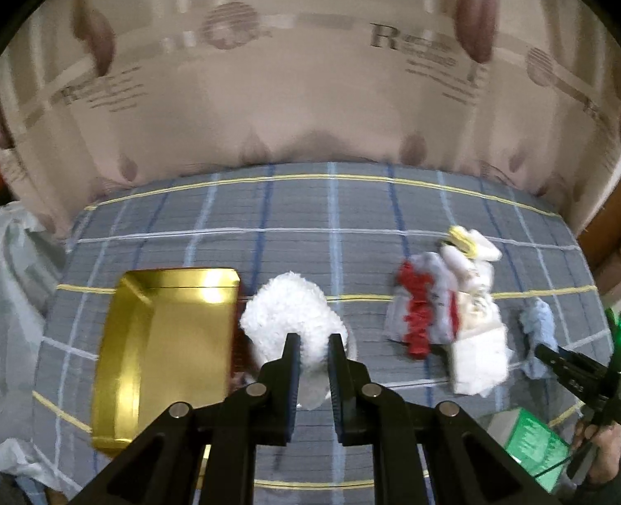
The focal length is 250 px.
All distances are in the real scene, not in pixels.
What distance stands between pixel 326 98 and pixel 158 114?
0.903ft

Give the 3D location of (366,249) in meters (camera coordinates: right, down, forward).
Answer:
(0.079, -0.004, 0.348)

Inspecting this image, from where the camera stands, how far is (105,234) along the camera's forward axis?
0.38 metres

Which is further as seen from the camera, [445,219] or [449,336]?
[445,219]

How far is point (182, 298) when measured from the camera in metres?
0.30

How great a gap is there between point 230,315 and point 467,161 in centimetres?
51.3

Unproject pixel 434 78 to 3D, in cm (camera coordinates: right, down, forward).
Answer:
(18.4, -26.9, 28.2)

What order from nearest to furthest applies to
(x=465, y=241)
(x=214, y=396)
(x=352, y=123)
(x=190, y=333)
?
(x=214, y=396) → (x=190, y=333) → (x=465, y=241) → (x=352, y=123)

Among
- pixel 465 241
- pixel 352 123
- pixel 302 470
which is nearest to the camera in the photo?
pixel 302 470

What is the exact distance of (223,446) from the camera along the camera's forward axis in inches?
1.82

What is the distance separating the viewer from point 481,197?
41.9cm

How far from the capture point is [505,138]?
0.36m

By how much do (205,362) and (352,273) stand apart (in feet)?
0.71

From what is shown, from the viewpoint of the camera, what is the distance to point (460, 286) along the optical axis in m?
0.27

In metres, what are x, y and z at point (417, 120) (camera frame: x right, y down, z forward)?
(0.179, -0.227, 0.360)

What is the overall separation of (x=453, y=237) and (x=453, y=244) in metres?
0.01

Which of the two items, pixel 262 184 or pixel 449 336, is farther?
pixel 262 184

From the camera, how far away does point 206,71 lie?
27.4 cm

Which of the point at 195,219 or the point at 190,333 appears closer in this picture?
the point at 190,333

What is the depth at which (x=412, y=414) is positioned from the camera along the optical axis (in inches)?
2.47

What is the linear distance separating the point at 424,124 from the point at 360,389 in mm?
433

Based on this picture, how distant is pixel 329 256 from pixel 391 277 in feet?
0.29

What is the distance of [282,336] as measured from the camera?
12.6cm
